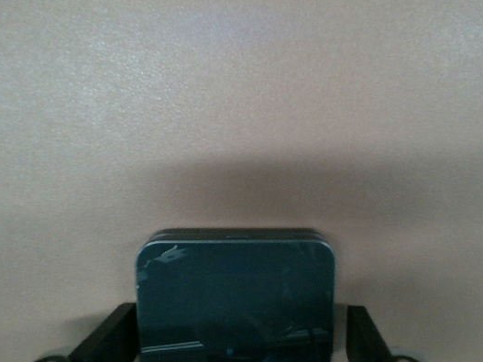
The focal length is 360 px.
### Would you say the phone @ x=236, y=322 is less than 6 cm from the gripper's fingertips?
yep

